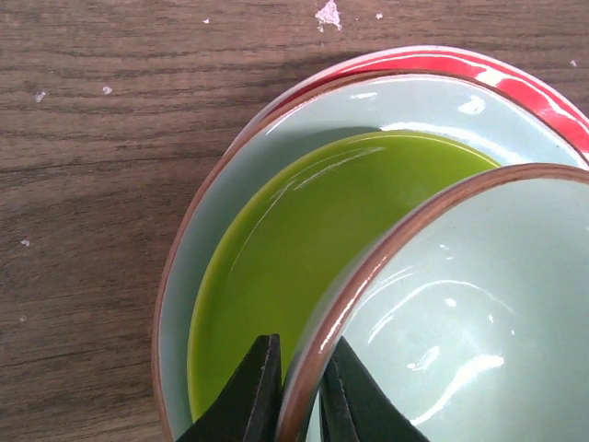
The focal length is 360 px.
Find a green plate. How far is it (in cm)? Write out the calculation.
Position in the image: (316, 215)
Edges: (188, 359), (424, 134)
Size in the image = √((424 − 188)² + (359 − 134)²) = 326 px
Actual size ≈ 10.9 cm
Depth = focal length × actual size ÷ size in the image = 360 × 10.9 ÷ 326 = 12.0 cm
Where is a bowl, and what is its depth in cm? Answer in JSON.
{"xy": [463, 312], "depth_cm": 12.7}
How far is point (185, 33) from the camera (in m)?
0.173
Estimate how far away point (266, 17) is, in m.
0.187
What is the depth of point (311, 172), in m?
0.119
